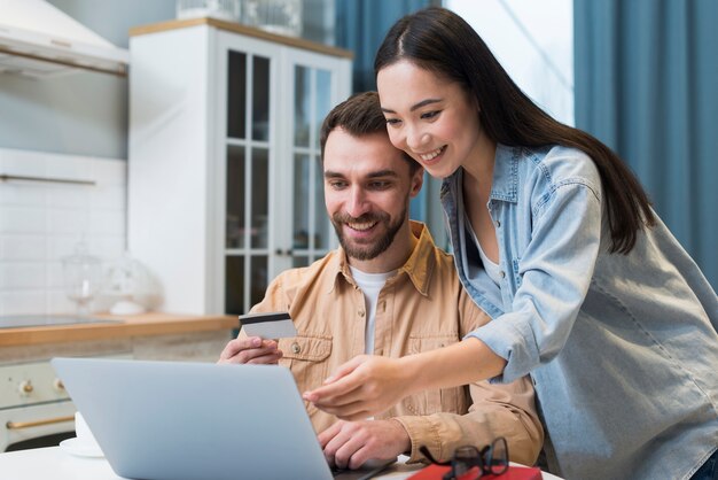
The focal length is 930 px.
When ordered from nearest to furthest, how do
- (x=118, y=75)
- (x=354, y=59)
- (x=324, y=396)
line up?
(x=324, y=396), (x=118, y=75), (x=354, y=59)

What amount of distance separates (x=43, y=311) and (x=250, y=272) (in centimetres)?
79

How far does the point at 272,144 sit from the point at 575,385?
243 centimetres

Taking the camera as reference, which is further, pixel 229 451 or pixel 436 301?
pixel 436 301

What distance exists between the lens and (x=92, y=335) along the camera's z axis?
2924mm

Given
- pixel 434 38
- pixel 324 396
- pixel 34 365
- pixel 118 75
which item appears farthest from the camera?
pixel 118 75

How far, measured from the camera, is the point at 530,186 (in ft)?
4.73

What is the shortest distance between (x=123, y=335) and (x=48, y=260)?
2.15 ft

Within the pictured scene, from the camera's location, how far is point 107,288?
352 centimetres

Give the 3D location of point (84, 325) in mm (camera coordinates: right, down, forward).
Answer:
(-866, 269, 2939)

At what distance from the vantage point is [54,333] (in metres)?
2.82

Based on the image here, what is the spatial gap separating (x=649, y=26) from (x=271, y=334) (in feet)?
8.04

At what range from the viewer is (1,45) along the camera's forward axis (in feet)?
9.67

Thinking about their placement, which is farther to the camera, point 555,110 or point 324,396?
point 555,110

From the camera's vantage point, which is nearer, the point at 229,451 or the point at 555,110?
the point at 229,451

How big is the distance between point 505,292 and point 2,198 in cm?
234

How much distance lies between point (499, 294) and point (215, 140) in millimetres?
2087

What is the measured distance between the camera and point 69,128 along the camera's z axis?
3596mm

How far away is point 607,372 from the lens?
4.95 feet

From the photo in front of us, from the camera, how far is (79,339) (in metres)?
2.89

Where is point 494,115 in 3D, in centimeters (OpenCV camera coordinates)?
(22, -20, 148)

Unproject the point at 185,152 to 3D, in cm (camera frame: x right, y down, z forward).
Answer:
(-66, -33, 353)

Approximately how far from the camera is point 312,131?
12.9 feet
